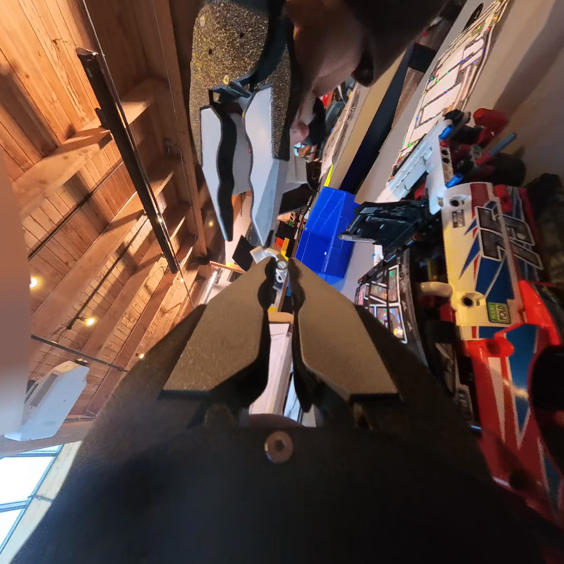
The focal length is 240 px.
Which sits closer to the camera, the spot at pixel 311,168 or the race car model at 494,274, in this frame? Answer: That's the race car model at 494,274.
Has the spot at pixel 538,61 got more than 9 centimetres of space between it and the camera? True or false? Answer: True.
depth of the spot at pixel 496,116
Answer in cm. No need to be exact. Answer: Its depth is about 17 centimetres.
Give me the range from the camera to the spot at pixel 48,470. Answer in cm. No need to be exact. Answer: Maybe 499 centimetres.
